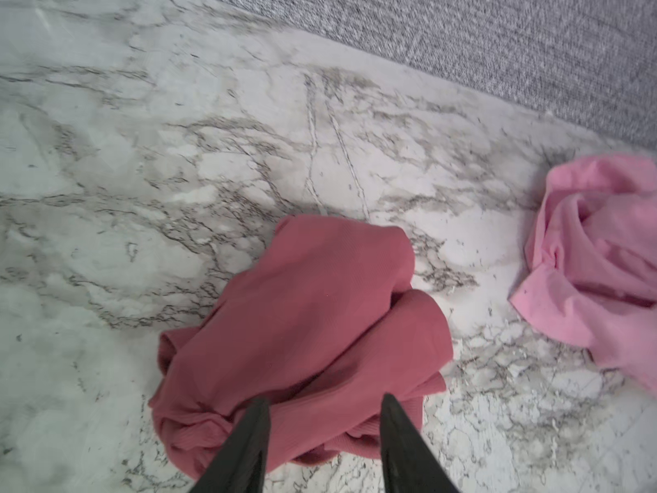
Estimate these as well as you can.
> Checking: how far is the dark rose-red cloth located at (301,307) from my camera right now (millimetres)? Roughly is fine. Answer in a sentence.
I'd estimate 174 mm.
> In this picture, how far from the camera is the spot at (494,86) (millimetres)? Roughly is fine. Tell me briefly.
Around 491 mm.
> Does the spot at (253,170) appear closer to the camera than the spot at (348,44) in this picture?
Yes
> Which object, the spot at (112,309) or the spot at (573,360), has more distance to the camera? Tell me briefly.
Probably the spot at (573,360).
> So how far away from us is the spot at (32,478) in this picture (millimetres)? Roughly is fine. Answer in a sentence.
Its depth is about 157 mm.
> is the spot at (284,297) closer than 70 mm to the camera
No
